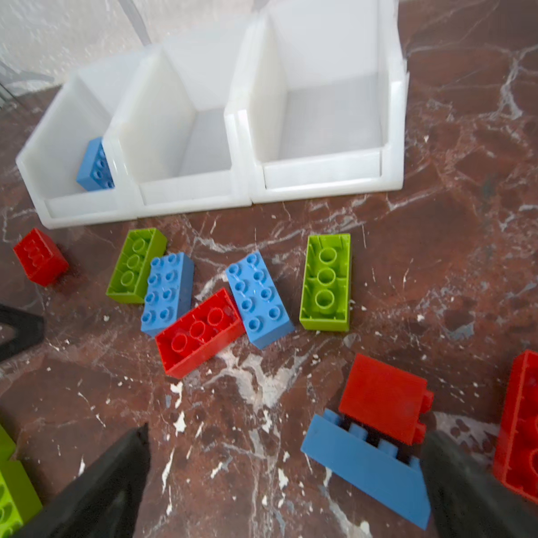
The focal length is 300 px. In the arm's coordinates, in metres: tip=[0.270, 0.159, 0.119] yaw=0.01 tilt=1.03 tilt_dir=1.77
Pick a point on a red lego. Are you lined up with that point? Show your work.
Red lego: at (386, 395)
Where the gripper would land if lowered vertically: (322, 452)
Offset right in the image ≈ 0.036 m
Offset up in the image ≈ 0.024 m
Image right, in the arm's axes = (cos(yaw), sin(yaw)) = (cos(0.01), sin(0.01)) = (1.000, 0.010)
Image up, in the arm's axes = (-sin(yaw), cos(yaw)) = (-0.010, 1.000)
Move = offset right * image right + offset up * image up = 0.036 * (1.000, 0.010) + 0.024 * (-0.010, 1.000) = (0.036, 0.024) m
Goal = tip + move = (0.270, 0.159) + (0.036, 0.024) = (0.306, 0.183) m
Distance to move = sqrt(0.036^2 + 0.024^2) = 0.043 m
Lined up (within 0.02 m)? 0.043 >= 0.02, so no
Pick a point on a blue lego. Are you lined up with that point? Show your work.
Blue lego: at (368, 466)
Where the gripper would land if lowered vertically: (322, 452)
Offset right in the image ≈ 0.023 m
Offset up in the image ≈ -0.006 m
Image right, in the arm's axes = (cos(yaw), sin(yaw)) = (cos(0.01), sin(0.01)) = (1.000, 0.010)
Image up, in the arm's axes = (-sin(yaw), cos(yaw)) = (-0.010, 1.000)
Move = offset right * image right + offset up * image up = 0.023 * (1.000, 0.010) + (-0.006) * (-0.010, 1.000) = (0.023, -0.006) m
Goal = tip + move = (0.270, 0.159) + (0.023, -0.006) = (0.293, 0.153) m
Distance to move = sqrt(0.023^2 + (-0.006)^2) = 0.024 m
Lined up (within 0.02 m)? 0.024 >= 0.02, so no
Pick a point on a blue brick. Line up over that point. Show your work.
Blue brick: at (269, 326)
Where the gripper would land if lowered vertically: (322, 452)
Offset right in the image ≈ -0.033 m
Offset up in the image ≈ 0.073 m
Image right, in the arm's axes = (cos(yaw), sin(yaw)) = (cos(0.01), sin(0.01)) = (1.000, 0.010)
Image up, in the arm's axes = (-sin(yaw), cos(yaw)) = (-0.010, 1.000)
Move = offset right * image right + offset up * image up = -0.033 * (1.000, 0.010) + 0.073 * (-0.010, 1.000) = (-0.034, 0.073) m
Goal = tip + move = (0.270, 0.159) + (-0.034, 0.073) = (0.236, 0.232) m
Distance to move = sqrt((-0.034)^2 + 0.073^2) = 0.081 m
Already lined up (within 0.02 m)? 0.081 >= 0.02, so no
